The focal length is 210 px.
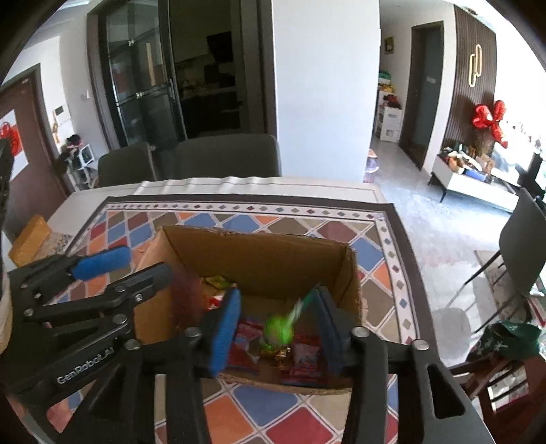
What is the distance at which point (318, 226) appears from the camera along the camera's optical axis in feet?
1.48

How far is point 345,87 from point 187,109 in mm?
2940

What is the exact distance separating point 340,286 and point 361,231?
0.786 feet

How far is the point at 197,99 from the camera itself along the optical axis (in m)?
2.71

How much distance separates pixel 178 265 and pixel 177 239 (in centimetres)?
5.0

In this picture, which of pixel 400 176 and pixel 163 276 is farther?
pixel 400 176

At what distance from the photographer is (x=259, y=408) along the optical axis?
21.0 centimetres

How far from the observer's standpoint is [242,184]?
58.8cm

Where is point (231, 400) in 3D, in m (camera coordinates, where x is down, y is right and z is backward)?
(0.225, -0.061, -0.218)

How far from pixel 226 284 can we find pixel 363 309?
8.05 inches

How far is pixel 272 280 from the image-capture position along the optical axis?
283 millimetres

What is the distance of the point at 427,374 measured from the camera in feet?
0.15

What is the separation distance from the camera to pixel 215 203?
0.53 m

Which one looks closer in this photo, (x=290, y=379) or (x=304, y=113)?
(x=290, y=379)

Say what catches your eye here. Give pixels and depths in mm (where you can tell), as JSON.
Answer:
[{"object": "cardboard box", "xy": [259, 260], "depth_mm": 252}, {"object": "patterned tablecloth", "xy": [307, 420]}, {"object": "green-wrapped sweet", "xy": [278, 333]}]

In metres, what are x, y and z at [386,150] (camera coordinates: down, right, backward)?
(-1.246, 1.616, -2.608)

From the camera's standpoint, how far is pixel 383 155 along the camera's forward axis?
2455mm
